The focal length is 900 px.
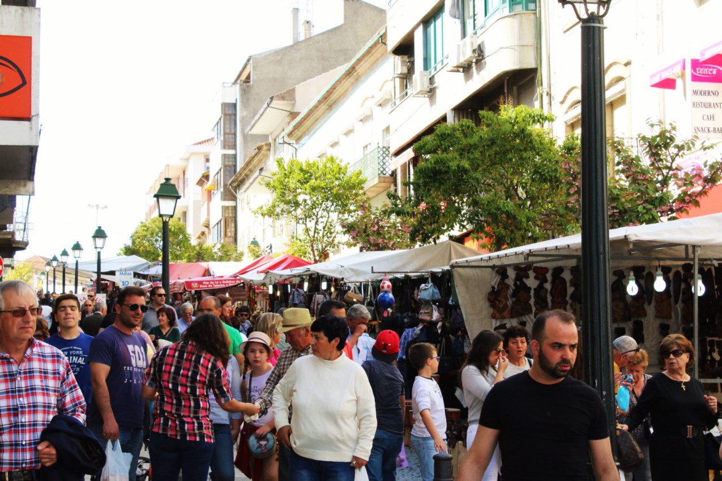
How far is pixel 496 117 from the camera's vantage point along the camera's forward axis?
15961 mm

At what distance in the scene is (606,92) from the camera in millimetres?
17484

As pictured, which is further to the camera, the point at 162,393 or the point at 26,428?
the point at 162,393

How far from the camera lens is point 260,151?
164 ft

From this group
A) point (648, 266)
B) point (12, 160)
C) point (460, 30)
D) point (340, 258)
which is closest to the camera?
point (648, 266)

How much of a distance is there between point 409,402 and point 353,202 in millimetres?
19528

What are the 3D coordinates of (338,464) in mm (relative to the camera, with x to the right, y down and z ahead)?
(-140, 1421, 5727)

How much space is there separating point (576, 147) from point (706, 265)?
491cm

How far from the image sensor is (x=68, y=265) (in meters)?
42.8

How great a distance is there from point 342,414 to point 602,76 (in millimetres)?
2684

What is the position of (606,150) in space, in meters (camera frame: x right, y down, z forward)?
(1.54, -0.57, 5.68)

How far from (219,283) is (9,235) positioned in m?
11.3

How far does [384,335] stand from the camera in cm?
716

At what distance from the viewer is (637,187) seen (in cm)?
1243

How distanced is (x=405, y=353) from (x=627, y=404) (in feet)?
16.3

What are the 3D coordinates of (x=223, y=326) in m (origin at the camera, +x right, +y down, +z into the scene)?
(-0.98, 0.61, 6.41)

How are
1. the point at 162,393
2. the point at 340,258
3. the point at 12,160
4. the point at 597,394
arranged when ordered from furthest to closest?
the point at 340,258
the point at 12,160
the point at 162,393
the point at 597,394

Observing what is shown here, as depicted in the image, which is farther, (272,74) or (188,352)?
(272,74)

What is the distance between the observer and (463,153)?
15.6m

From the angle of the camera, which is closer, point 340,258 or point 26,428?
point 26,428

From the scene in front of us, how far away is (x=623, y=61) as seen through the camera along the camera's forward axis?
54.3 feet

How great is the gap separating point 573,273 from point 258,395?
5.76 meters

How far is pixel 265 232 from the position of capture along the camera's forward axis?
1961 inches
